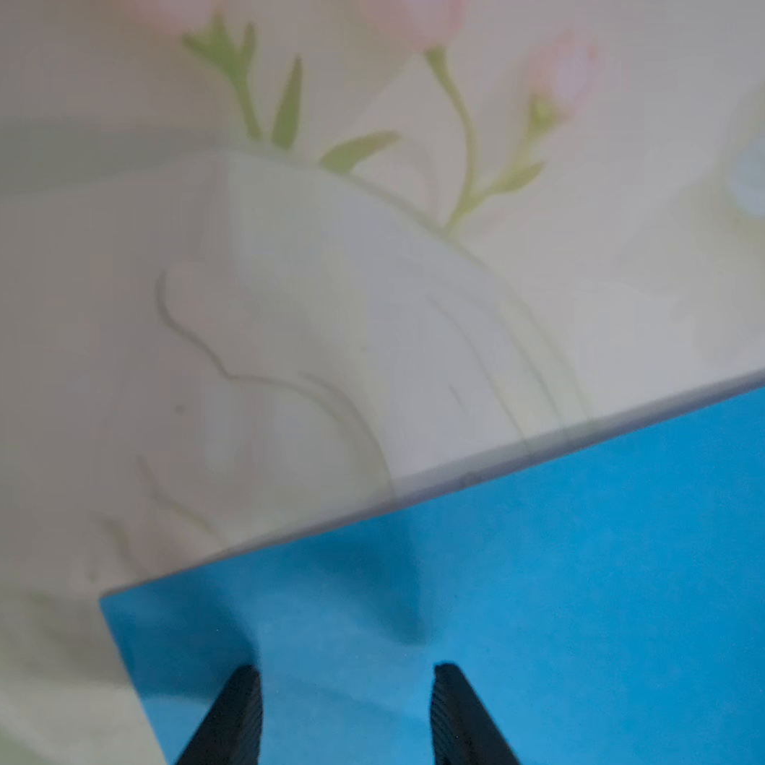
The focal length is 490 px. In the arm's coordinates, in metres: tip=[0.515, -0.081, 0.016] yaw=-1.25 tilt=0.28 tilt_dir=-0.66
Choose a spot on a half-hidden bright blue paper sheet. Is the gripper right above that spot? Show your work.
Half-hidden bright blue paper sheet: pixel (644, 588)
Going straight down, the gripper lands at: (348, 677)
Offset right in the image ≈ 0.073 m
Offset up in the image ≈ 0.005 m
Image right, in the arm's axes = (cos(yaw), sin(yaw)) = (cos(-1.25), sin(-1.25)) = (0.315, -0.949)
Image up, in the arm's axes = (-sin(yaw), cos(yaw)) = (0.949, 0.315)
Move = offset right * image right + offset up * image up = 0.073 * (0.315, -0.949) + 0.005 * (0.949, 0.315) = (0.028, -0.068) m
New position = tip + move = (0.515, -0.081) + (0.028, -0.068) = (0.543, -0.149) m
Length of the move = sqrt(0.028^2 + (-0.068)^2) = 0.074 m
Lined up (within 0.02 m)? 0.074 >= 0.02, so no
